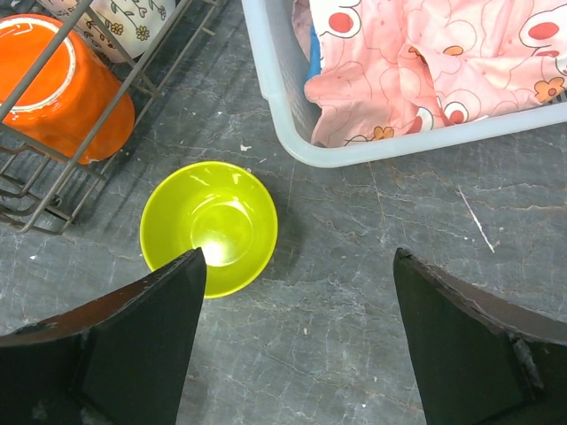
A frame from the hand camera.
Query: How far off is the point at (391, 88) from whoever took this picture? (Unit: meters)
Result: 0.342 meters
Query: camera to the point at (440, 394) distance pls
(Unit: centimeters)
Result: 9.8 centimeters
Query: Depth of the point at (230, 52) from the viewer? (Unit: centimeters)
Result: 40.6 centimeters
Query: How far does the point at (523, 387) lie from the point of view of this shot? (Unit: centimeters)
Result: 6.1 centimeters
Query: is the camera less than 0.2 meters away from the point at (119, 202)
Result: no
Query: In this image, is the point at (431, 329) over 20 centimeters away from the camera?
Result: no
